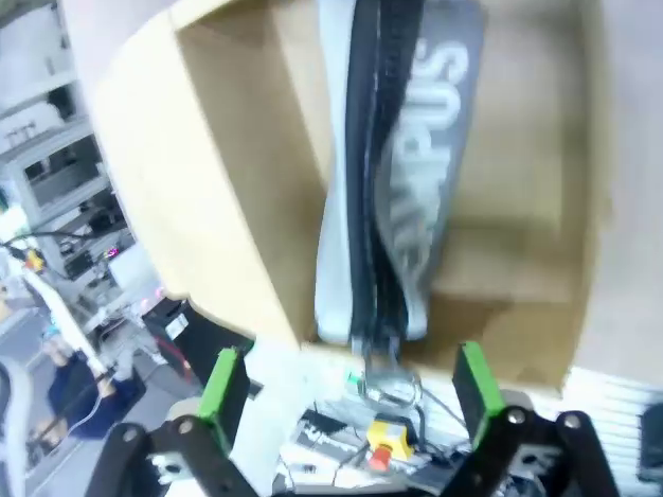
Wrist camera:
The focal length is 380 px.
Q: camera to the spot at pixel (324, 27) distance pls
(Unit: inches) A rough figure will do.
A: 5
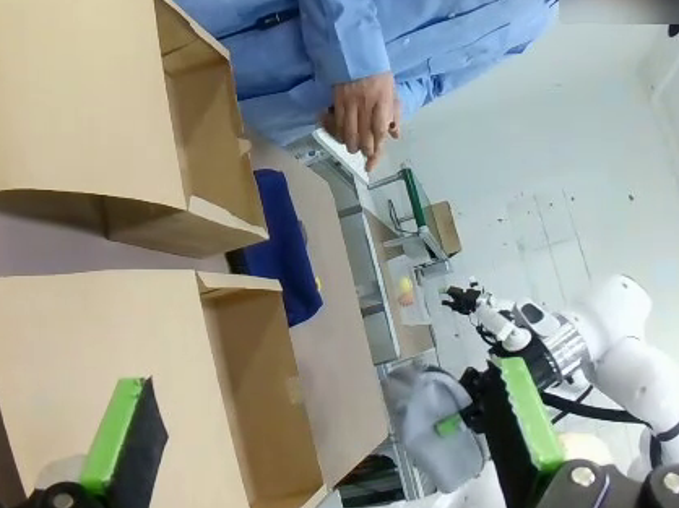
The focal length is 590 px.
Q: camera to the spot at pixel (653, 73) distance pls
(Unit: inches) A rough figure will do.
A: 136
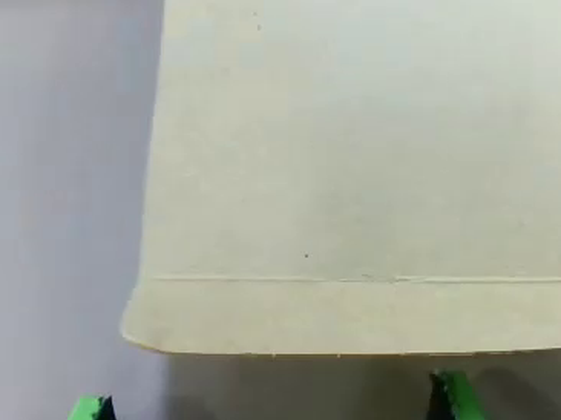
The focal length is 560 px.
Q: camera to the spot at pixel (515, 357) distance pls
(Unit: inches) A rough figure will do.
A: 6
